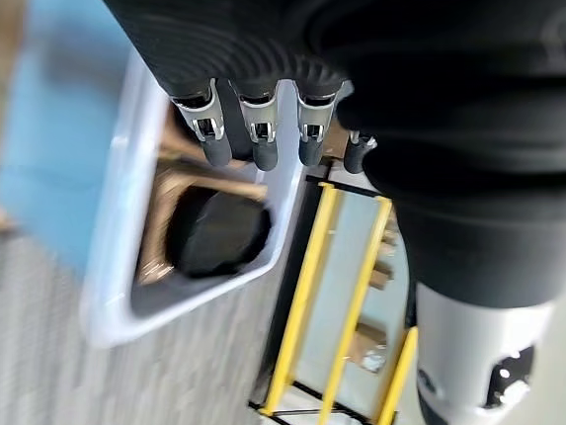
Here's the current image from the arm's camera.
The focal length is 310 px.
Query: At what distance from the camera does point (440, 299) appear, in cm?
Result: 6
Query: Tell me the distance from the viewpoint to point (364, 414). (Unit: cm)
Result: 155
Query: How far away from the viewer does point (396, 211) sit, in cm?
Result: 7
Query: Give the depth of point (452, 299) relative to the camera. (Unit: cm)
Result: 6
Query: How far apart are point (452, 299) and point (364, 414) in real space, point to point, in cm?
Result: 186
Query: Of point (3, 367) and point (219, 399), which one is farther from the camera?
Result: point (219, 399)
